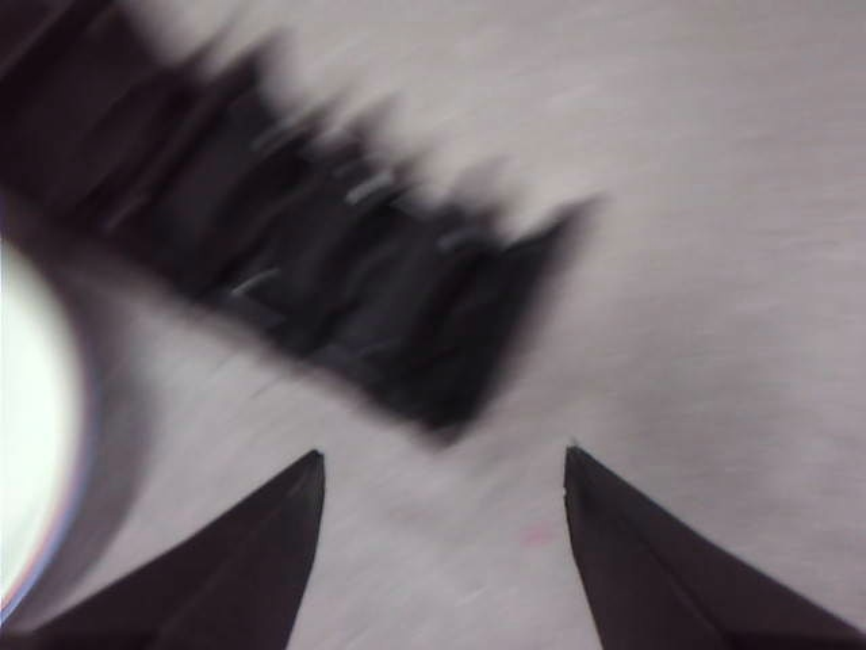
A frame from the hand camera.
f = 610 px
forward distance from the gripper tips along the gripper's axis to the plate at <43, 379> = 0.150 meters.
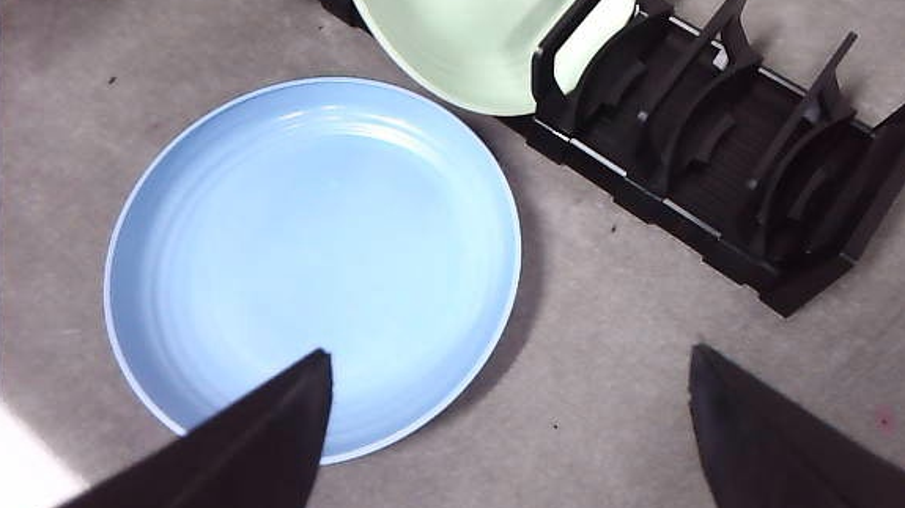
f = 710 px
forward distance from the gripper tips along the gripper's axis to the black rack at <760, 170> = 0.191 meters.
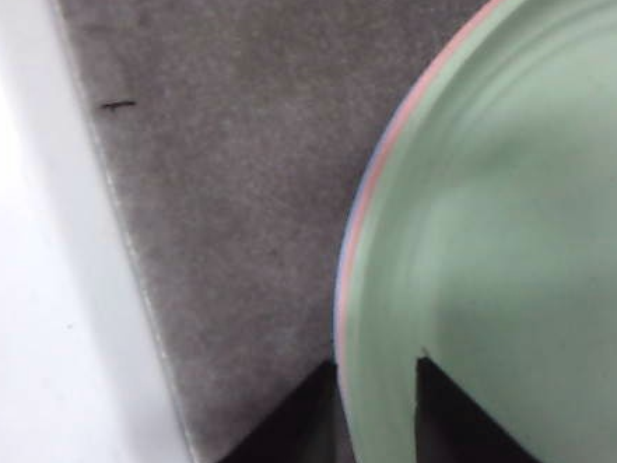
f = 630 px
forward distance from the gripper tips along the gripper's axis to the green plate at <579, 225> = 0.051 meters.
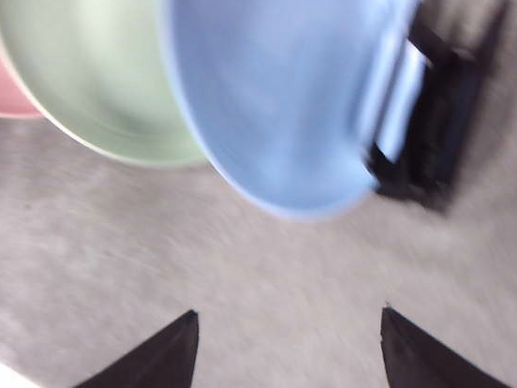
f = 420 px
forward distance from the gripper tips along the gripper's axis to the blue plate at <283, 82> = 0.172 meters.
